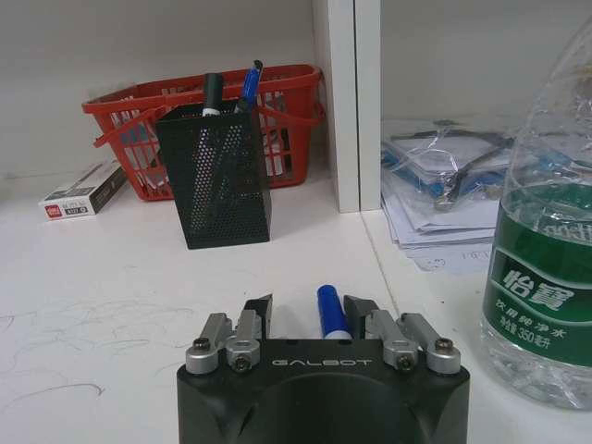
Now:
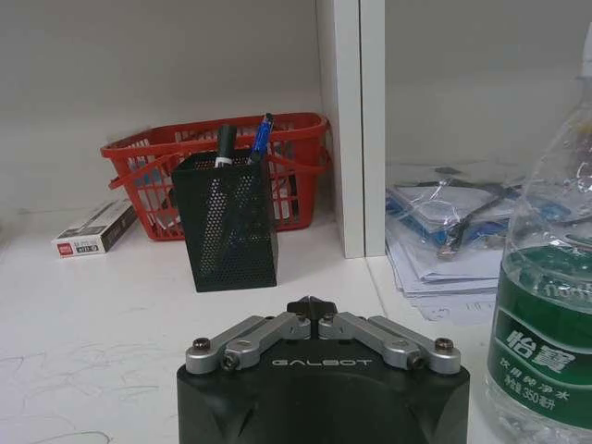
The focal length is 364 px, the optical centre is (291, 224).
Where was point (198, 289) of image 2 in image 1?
[189, 247]
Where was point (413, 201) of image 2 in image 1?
[409, 151]
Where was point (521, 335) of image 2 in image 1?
[518, 274]
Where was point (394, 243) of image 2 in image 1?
[390, 196]
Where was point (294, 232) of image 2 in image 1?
[288, 189]
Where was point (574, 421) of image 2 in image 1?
[569, 358]
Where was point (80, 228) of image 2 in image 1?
[67, 190]
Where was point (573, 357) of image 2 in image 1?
[572, 293]
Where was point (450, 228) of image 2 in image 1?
[447, 179]
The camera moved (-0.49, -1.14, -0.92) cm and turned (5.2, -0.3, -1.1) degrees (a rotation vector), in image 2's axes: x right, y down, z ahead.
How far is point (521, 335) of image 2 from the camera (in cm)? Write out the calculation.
In image 1: (518, 274)
Lens distortion: small
With the camera's turn undone = (518, 274) rotated by (-5.2, 0.3, 1.1) degrees = (523, 313)
Shift in y = 313 − 335 = -22 px
Pixels from centre = 313 − 224 = 89 px
Depth = (focal length × move down − pixels from centre × move ahead) ÷ shift = (364 × (-1.14) − 89 × (-0.92)) ÷ (-22) = (-414.96 − (-81.88)) ÷ (-22) = -333.08 ÷ (-22) = 15.1 cm
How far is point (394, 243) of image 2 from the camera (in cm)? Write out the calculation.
In image 1: (390, 196)
Lens distortion: small
With the camera's turn undone = (390, 196) rotated by (-5.2, 0.3, 1.1) degrees = (392, 231)
Shift in y = 231 − 243 = -12 px
Pixels from centre = 231 − 224 = 7 px
Depth = (focal length × move down − pixels from centre × move ahead) ÷ shift = (364 × (-1.14) − 7 × (-0.92)) ÷ (-12) = (-414.96 − (-6.44)) ÷ (-12) = -408.52 ÷ (-12) = 34.0 cm
